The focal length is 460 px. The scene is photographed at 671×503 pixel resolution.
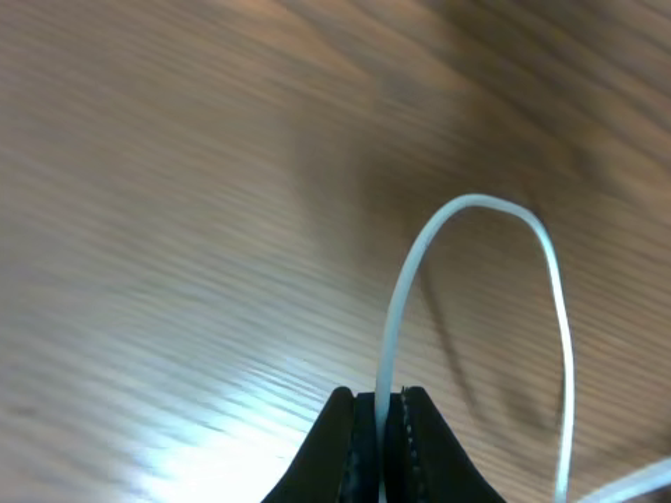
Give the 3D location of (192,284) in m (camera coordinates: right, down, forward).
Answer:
(-0.052, 0.012, 0.172)

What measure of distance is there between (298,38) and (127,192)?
0.083 meters

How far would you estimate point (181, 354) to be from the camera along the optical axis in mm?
173

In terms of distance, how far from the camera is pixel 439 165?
0.169m

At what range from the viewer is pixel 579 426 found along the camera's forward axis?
0.570 feet

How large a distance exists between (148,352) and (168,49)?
0.110m

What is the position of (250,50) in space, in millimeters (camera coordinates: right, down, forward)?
(-30, -73, 168)

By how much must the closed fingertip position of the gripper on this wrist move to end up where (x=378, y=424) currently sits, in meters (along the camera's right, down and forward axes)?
(0.000, -0.001, -0.010)

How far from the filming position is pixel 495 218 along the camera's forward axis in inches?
6.69

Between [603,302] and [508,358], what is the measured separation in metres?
0.045

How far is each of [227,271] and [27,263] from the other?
0.070 meters

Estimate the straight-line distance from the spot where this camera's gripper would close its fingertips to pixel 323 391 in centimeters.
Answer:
8.2

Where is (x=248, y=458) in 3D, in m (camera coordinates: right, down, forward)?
(-0.033, 0.079, 0.175)

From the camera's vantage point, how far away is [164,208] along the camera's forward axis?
17.1 cm

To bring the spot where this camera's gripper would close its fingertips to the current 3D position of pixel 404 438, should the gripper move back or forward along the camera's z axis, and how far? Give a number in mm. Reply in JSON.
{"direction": "back", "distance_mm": 23}

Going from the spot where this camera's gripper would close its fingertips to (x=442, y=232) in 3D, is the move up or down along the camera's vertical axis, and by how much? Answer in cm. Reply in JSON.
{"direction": "up", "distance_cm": 4.1}

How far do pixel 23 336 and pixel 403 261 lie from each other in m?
0.140

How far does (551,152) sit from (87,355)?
0.190 metres

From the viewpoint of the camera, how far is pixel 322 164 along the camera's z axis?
16.9cm

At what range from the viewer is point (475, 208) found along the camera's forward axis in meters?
0.170

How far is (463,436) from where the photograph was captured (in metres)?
0.174

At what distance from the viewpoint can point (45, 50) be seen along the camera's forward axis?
0.168 m
